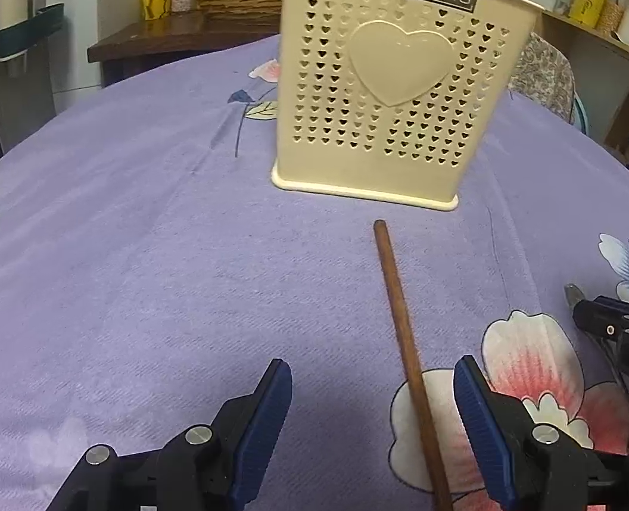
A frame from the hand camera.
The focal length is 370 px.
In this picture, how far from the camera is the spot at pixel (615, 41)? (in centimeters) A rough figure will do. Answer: 60 centimeters
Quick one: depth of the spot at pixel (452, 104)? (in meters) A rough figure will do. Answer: 0.19 meters
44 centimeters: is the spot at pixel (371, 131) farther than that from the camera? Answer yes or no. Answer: no
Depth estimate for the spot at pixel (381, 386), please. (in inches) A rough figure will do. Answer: 6 inches
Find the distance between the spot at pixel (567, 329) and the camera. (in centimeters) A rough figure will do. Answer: 18 centimeters
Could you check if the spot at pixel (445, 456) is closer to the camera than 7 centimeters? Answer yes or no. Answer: no
